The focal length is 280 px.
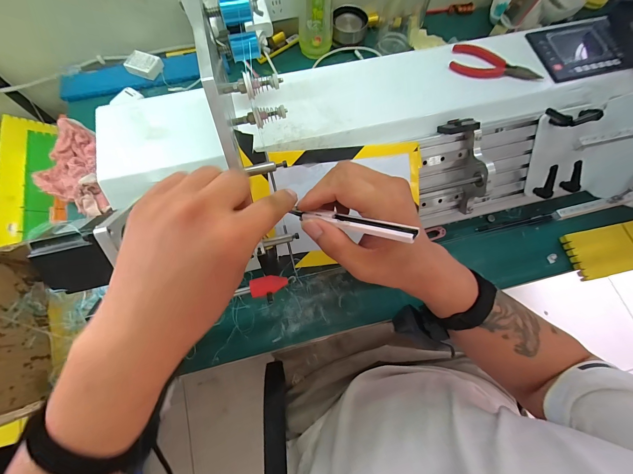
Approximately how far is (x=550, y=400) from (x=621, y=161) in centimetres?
33.1

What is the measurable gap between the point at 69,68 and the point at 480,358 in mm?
859

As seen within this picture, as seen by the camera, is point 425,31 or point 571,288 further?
point 571,288

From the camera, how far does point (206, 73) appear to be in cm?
22.2

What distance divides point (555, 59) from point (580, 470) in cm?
48.2

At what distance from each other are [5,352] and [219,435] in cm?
91.9

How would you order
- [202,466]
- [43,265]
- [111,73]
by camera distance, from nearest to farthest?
[43,265] → [111,73] → [202,466]

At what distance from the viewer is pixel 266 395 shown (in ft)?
1.603

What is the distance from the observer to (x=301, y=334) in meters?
0.399

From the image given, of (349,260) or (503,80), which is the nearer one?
(349,260)

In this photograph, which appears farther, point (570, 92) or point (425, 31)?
point (425, 31)

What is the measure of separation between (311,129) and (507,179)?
31.6cm

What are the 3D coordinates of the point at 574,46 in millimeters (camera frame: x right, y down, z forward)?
(366, -270, 397)

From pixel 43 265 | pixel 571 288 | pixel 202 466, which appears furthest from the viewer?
pixel 571 288

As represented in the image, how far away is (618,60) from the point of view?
0.386 meters

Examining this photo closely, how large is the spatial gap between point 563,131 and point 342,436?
1.631ft

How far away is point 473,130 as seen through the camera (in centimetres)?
36.1

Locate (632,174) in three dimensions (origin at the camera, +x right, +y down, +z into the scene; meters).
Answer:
(0.414, -0.083, 0.367)

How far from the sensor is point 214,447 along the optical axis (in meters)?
1.017

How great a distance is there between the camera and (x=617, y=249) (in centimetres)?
46.2

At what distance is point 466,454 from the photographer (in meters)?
0.250

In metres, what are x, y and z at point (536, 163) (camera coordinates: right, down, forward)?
(0.313, -0.105, 0.399)

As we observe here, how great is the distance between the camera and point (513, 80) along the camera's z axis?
385mm
